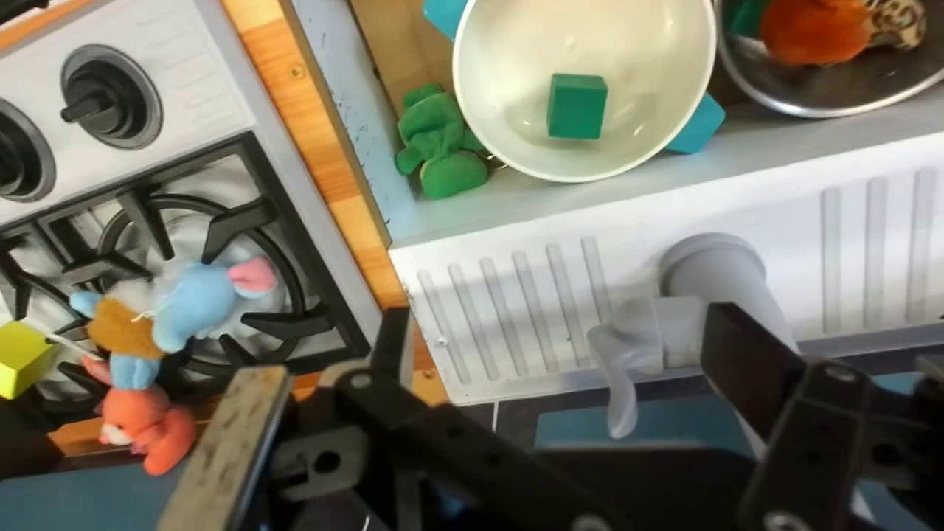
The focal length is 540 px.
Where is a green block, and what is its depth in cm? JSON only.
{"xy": [577, 107], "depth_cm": 30.4}
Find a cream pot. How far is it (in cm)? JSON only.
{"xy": [509, 51], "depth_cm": 31.0}
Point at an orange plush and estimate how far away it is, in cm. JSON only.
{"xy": [811, 33], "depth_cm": 24.6}
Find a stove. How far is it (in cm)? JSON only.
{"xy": [185, 82], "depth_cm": 25.0}
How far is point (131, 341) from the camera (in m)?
0.28
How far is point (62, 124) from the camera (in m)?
0.27
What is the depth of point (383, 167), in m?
0.32
